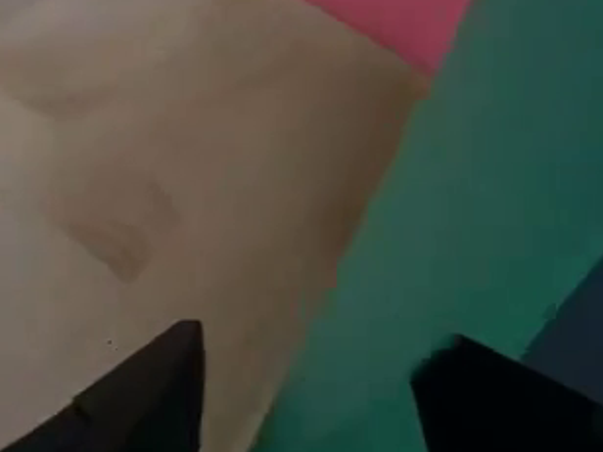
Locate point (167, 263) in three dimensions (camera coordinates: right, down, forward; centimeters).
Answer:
(-3.7, 1.0, 17.2)

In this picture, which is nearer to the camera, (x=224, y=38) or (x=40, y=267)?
(x=40, y=267)

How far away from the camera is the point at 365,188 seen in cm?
22.0

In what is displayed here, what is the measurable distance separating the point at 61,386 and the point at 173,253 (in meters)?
0.048

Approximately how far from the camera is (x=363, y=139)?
234mm

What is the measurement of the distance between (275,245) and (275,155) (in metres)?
0.036

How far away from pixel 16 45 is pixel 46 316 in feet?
0.312

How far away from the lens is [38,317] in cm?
14.8

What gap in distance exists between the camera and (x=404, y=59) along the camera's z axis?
0.274m

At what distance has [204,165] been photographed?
19.7 cm

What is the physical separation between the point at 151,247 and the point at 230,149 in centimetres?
4.8

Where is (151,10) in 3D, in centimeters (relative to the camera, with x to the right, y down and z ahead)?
(-5.5, -7.9, 23.0)

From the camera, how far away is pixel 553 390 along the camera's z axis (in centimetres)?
7.9

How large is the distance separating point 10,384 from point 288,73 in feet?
0.494

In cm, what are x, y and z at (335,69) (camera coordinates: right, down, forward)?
(1.3, -6.1, 25.2)

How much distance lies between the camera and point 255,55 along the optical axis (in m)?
0.238

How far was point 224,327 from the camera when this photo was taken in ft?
0.550

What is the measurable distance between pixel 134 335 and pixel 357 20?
0.586ft

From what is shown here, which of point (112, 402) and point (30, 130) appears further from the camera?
point (30, 130)

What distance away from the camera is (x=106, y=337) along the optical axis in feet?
0.502

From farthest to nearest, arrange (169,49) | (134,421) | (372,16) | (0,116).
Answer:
(372,16), (169,49), (0,116), (134,421)

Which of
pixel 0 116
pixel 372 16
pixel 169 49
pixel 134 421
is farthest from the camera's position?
pixel 372 16

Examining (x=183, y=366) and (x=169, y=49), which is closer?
(x=183, y=366)
